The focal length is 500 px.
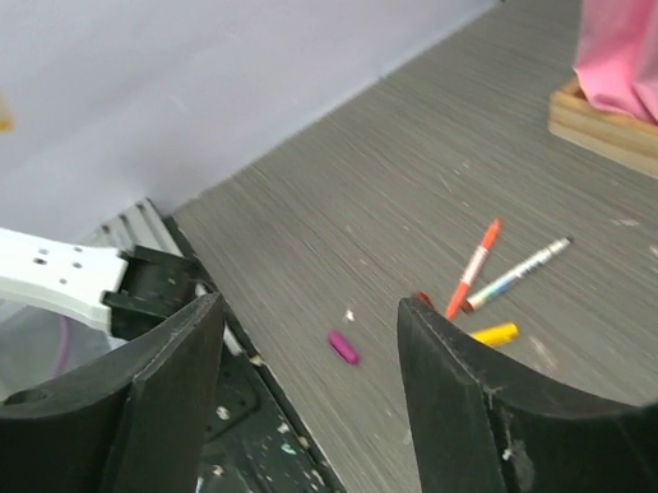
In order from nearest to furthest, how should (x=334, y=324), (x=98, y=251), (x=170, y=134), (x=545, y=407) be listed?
(x=545, y=407) → (x=98, y=251) → (x=334, y=324) → (x=170, y=134)

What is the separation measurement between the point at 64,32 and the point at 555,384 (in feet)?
2.183

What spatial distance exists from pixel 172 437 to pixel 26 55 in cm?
62.9

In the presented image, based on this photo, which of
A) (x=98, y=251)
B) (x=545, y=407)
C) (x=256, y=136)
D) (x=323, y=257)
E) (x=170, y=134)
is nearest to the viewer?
(x=545, y=407)

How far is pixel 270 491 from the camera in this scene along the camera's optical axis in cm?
43.4

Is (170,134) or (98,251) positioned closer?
(98,251)

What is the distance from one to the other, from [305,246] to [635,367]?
0.355 meters

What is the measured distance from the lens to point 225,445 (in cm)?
47.0

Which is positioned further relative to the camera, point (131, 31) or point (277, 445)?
point (131, 31)

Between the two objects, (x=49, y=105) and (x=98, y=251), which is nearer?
(x=98, y=251)

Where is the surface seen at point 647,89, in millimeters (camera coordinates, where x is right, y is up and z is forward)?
(320, 158, 508)

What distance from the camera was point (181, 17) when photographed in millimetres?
638

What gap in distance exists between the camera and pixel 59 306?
0.424 meters

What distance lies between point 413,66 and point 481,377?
76.9cm

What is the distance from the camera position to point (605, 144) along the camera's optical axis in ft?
1.822

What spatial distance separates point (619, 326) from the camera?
44.2cm

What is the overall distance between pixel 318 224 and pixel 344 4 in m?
0.365

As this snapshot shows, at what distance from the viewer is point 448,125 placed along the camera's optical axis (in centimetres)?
67.4

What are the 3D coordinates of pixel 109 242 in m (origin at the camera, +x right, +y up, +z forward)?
(-0.318, 0.005, 0.713)

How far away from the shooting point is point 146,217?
72.6 cm

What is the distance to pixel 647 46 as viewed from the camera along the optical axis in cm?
47.8

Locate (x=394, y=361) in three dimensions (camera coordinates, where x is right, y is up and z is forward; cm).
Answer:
(6.3, -11.0, 48.1)

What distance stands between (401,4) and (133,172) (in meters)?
0.499
